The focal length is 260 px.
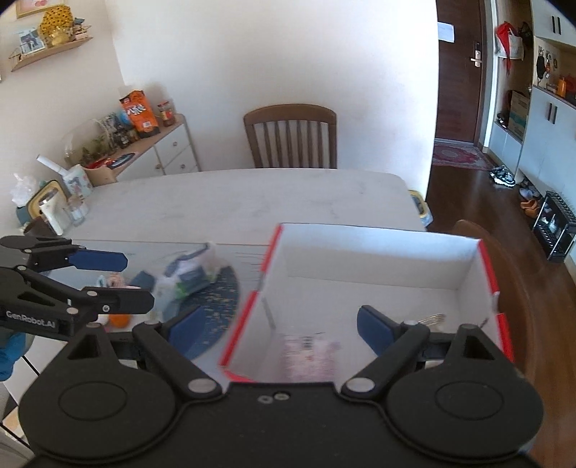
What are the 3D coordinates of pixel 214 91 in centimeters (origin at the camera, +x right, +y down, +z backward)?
(-34.4, -77.7, -116.3)

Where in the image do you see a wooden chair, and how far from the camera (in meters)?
[291,136], 1.236 meters

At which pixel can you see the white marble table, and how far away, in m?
(251, 198), 0.618 m

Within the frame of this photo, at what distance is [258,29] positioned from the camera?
2.986ft

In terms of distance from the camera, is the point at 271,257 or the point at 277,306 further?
the point at 277,306

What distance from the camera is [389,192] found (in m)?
0.566

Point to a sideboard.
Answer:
[143, 158]

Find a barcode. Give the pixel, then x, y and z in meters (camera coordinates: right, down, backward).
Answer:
[309,354], at (0.030, 0.120, -0.279)

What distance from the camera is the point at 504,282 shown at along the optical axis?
1.058ft

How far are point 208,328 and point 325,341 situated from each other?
0.182 metres

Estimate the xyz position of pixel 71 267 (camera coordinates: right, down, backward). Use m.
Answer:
(-0.547, 0.055, -0.536)

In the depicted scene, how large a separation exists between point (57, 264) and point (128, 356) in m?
0.180

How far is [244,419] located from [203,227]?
546 mm

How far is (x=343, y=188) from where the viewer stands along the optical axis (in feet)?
1.963

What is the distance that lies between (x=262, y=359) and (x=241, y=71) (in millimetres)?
1238

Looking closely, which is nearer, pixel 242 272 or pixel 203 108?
pixel 242 272

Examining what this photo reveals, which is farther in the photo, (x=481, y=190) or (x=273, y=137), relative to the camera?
(x=481, y=190)

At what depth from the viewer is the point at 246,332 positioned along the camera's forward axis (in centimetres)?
26.2

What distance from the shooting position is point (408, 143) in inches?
45.43

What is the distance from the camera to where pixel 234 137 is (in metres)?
1.324

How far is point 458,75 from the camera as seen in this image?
1.914m

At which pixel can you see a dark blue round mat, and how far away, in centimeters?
(212, 309), 40.4 centimeters
